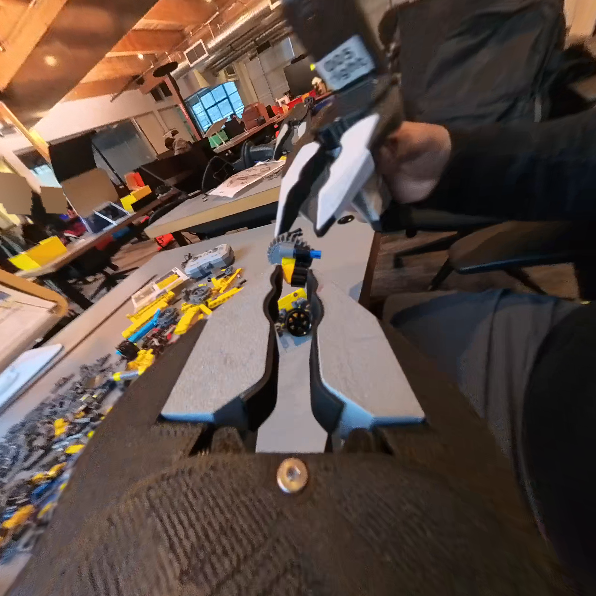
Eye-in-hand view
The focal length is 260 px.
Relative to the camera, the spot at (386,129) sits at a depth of 6.7 inches.
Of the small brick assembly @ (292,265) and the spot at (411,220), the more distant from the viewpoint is the spot at (411,220).
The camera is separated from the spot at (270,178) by 26.4 inches.
